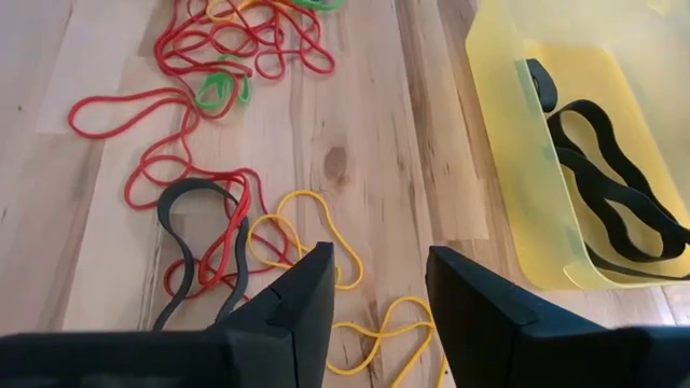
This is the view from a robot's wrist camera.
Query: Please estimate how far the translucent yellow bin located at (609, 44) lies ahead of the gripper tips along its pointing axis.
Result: roughly 0.285 meters
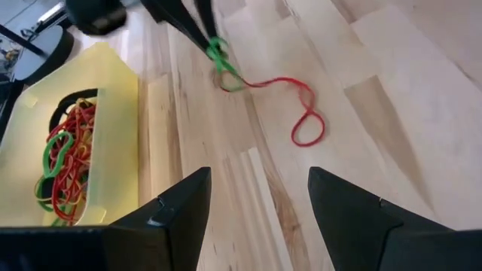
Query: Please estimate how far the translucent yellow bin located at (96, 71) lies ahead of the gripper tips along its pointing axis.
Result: roughly 0.273 meters
